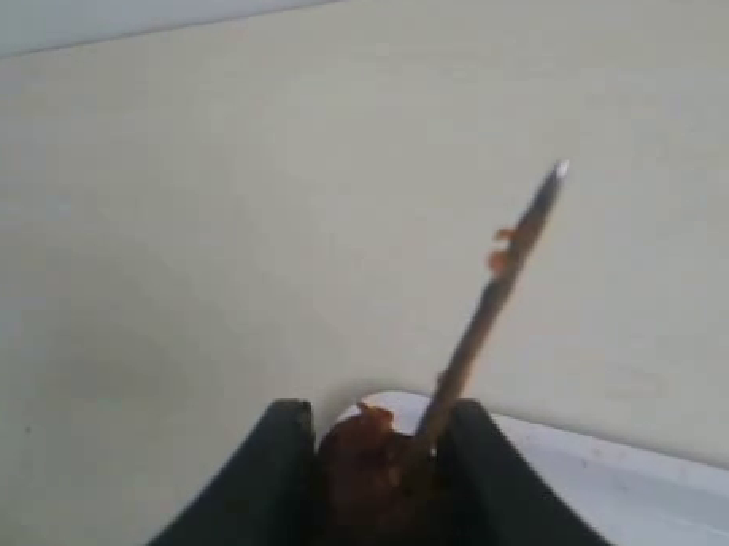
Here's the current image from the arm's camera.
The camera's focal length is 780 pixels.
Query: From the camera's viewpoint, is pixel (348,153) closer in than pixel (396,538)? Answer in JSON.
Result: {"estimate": false}
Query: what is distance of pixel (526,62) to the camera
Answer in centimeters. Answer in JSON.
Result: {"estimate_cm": 29.8}
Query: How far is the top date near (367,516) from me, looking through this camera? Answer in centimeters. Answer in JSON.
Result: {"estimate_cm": 10.2}
